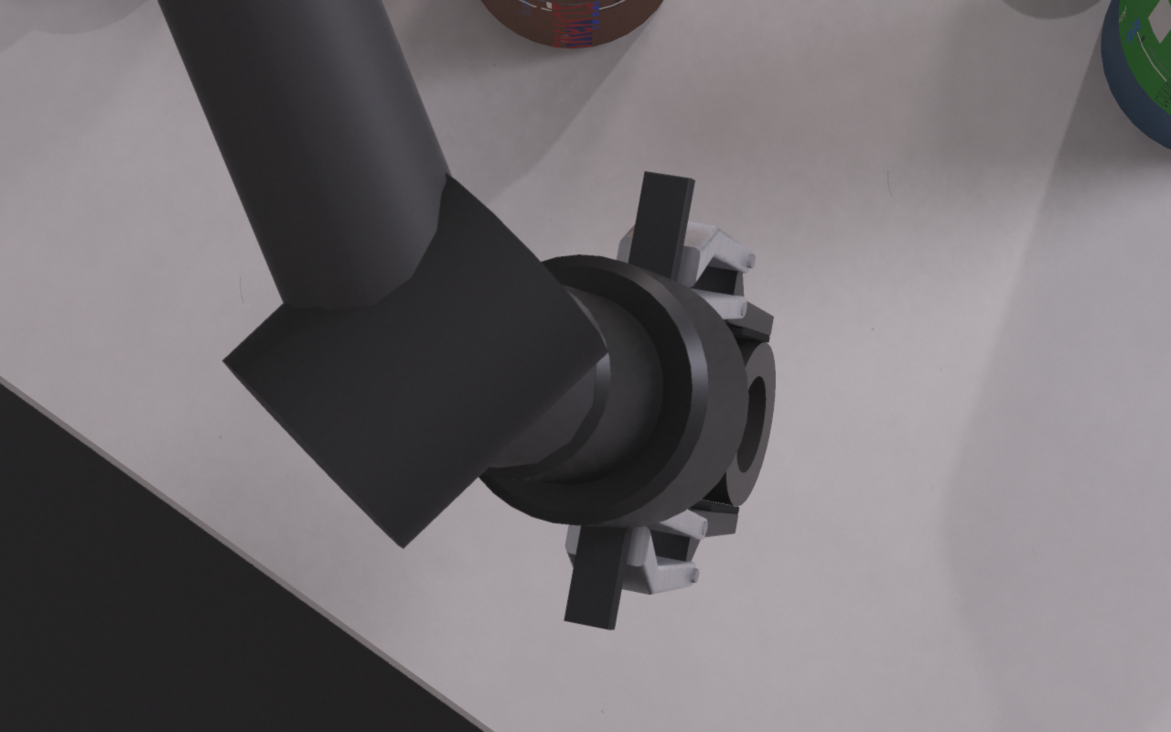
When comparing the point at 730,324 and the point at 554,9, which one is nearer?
the point at 730,324

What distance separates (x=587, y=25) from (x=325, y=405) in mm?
484

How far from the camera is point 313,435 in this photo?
70.1 centimetres

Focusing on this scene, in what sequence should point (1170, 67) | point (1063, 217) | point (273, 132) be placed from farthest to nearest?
point (1063, 217), point (1170, 67), point (273, 132)

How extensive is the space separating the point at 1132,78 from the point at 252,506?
0.368m

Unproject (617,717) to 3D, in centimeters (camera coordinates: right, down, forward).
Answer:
(1.2, 13.2, 116.3)

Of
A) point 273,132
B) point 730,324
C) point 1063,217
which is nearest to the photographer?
point 273,132

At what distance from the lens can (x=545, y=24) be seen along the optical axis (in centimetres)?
116.5

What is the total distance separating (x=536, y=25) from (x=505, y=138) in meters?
0.050

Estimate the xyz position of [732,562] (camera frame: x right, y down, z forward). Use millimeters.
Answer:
(55, 74, 1172)

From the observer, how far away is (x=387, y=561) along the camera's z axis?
46.12 inches

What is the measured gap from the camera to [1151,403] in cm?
118.1

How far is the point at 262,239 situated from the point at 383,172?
0.117 feet

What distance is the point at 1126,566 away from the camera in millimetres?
1172

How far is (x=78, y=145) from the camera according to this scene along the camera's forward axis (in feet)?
3.921

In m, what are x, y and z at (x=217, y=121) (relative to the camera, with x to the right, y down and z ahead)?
(-0.084, -0.056, 0.709)

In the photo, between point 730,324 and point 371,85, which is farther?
point 730,324

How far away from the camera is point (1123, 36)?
1.155 metres

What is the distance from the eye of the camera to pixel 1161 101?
3.779 feet

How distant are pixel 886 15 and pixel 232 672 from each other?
3.233ft

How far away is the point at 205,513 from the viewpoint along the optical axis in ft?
3.852

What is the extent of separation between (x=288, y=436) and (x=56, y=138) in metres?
0.147

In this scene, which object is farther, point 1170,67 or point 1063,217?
point 1063,217
